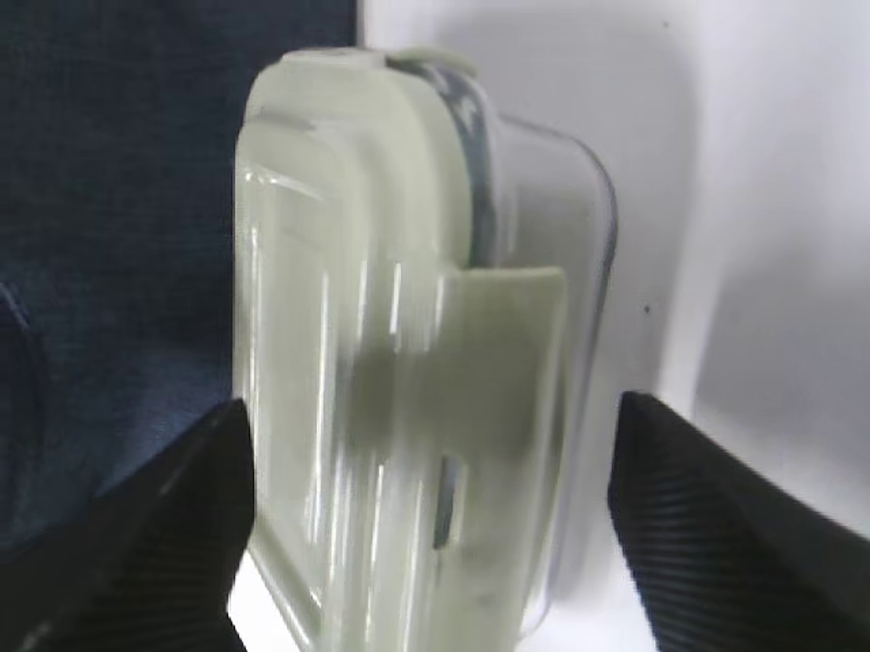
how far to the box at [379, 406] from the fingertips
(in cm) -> 1.1 cm.
